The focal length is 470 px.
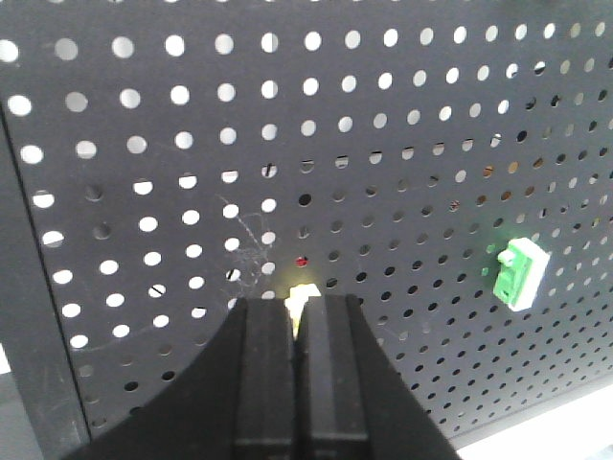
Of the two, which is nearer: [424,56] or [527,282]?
[424,56]

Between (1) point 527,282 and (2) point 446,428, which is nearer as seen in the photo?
(1) point 527,282

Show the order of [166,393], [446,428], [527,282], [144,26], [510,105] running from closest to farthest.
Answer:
1. [166,393]
2. [144,26]
3. [510,105]
4. [527,282]
5. [446,428]

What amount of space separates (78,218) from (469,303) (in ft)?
0.679

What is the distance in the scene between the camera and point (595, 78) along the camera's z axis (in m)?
0.224

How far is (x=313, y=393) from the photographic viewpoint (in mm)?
77

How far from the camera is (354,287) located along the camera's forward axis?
22.6 cm

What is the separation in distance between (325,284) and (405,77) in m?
0.097

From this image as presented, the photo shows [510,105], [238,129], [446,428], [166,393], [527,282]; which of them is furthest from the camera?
[446,428]

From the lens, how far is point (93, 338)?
18.9cm

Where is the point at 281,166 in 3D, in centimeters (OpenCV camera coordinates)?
(-0.6, -1.7, 18.4)

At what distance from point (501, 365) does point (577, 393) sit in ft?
0.403

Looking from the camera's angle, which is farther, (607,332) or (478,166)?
(607,332)

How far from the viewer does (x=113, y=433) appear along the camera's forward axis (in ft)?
0.207

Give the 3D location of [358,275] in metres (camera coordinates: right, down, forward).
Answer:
(0.030, 0.032, 0.228)

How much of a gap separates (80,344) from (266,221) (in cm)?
8.8

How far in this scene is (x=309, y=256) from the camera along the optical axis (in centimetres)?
20.9

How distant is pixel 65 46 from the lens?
14.1 cm

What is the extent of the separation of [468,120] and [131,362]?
0.178 m

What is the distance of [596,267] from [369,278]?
0.174 metres

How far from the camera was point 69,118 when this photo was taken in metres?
0.150

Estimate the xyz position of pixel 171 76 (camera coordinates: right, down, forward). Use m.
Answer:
(-0.041, -0.044, 0.156)

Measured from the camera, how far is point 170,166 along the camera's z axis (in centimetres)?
16.8
